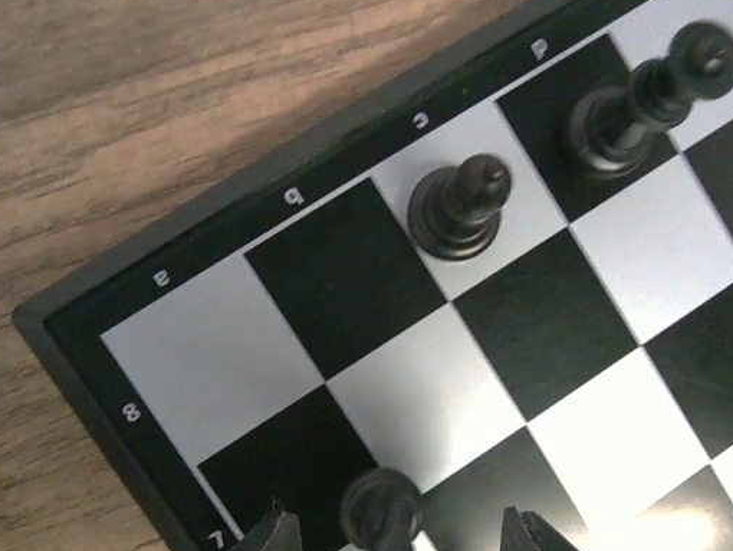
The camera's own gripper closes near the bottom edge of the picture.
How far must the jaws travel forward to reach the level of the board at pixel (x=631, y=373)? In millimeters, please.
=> Around 40 millimeters
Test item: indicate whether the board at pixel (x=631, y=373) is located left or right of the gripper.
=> Right
